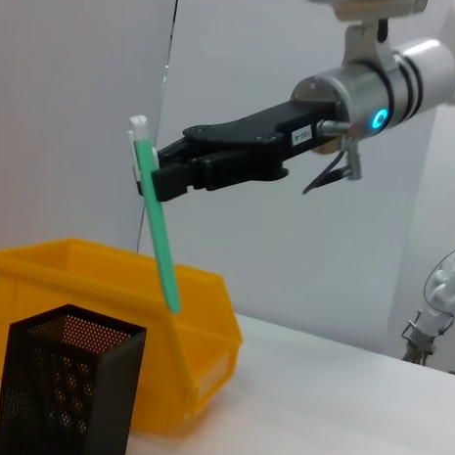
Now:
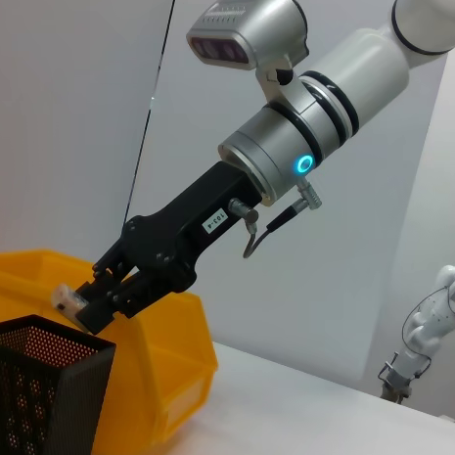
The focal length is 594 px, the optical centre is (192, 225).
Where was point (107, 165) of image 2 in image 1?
[124, 150]
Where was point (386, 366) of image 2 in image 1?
[409, 325]
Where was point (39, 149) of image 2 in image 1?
[59, 140]
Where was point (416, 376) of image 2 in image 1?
[440, 333]
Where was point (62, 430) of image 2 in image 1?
[103, 410]
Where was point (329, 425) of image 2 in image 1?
[352, 389]
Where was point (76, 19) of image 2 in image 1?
[86, 9]
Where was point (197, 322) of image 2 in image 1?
[220, 300]
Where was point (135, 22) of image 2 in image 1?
[143, 5]
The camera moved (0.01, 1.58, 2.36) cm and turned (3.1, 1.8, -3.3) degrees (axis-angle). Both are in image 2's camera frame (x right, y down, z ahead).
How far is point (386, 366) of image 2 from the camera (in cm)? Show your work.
Same point in image 1: (409, 325)
Lens distortion: small
Without the rotation = (409, 325) rotated by (-3.1, -1.8, 3.3) degrees = (383, 369)
Shift in x = 383 - 386 = -3 px, too small to triangulate
Estimated depth: about 201.2 cm
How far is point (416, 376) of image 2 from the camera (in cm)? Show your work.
Same point in image 1: (440, 333)
Lens distortion: small
Without the rotation = (440, 333) rotated by (-3.1, -1.8, 3.3) degrees = (414, 379)
Shift in y = 379 - 376 = 3 px, too small to triangulate
Estimated depth: about 196.5 cm
